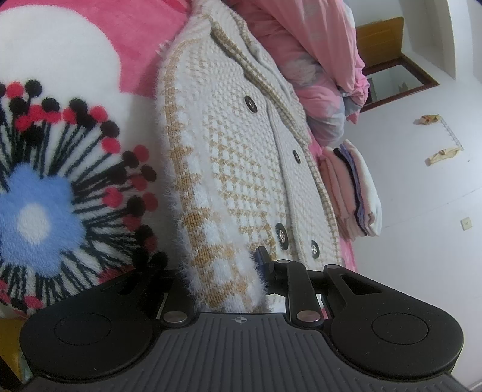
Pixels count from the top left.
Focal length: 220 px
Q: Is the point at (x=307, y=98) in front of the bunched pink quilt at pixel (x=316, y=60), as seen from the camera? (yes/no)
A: no
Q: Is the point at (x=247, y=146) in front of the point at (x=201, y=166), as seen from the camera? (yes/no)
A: no
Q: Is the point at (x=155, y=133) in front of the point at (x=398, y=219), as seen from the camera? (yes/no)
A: yes
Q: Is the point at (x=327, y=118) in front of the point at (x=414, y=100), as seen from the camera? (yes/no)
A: yes
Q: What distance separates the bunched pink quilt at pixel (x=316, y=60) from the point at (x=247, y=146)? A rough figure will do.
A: 27in
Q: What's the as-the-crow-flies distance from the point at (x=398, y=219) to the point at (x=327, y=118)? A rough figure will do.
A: 41in
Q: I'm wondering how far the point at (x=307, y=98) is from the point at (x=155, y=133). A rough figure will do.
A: 31in
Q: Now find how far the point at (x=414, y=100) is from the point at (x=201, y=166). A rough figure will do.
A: 100in
